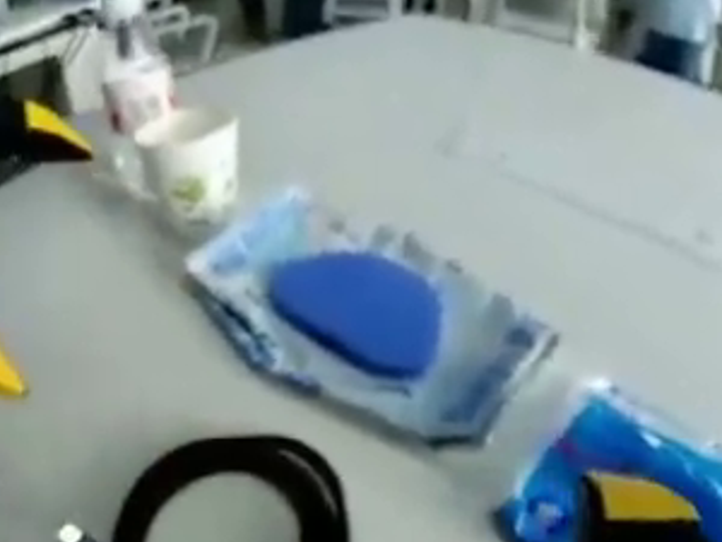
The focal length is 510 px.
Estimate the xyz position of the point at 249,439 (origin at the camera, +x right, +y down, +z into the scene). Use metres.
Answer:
(-0.049, 0.077, 0.220)

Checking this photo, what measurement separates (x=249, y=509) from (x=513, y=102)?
0.549 meters

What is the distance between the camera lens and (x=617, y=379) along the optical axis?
26.0 centimetres

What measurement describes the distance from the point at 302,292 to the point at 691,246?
31.8 centimetres

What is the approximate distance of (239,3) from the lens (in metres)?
3.962

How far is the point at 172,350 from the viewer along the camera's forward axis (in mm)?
274

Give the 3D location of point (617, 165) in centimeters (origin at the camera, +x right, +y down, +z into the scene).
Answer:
(26.4, -10.3, 46.5)

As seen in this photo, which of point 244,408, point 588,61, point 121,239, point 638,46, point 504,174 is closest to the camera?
point 244,408

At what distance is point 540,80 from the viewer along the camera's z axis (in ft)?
2.205

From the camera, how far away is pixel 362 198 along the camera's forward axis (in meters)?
0.405

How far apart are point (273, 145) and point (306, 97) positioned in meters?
0.145

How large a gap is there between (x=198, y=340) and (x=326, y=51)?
0.639m

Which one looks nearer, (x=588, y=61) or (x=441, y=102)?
(x=441, y=102)

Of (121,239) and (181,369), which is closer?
(181,369)

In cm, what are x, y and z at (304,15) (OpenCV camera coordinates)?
(-34.9, -180.7, 328.7)

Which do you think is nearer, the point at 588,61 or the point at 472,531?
the point at 472,531

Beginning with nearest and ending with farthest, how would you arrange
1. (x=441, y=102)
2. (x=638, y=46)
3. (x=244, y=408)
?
(x=244, y=408) → (x=441, y=102) → (x=638, y=46)

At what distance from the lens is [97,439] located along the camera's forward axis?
0.730 ft

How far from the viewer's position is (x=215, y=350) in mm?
275

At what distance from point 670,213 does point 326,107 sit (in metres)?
0.388

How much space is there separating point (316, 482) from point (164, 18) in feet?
8.528

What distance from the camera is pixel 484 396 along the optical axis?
0.230 meters

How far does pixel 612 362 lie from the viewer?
0.270m
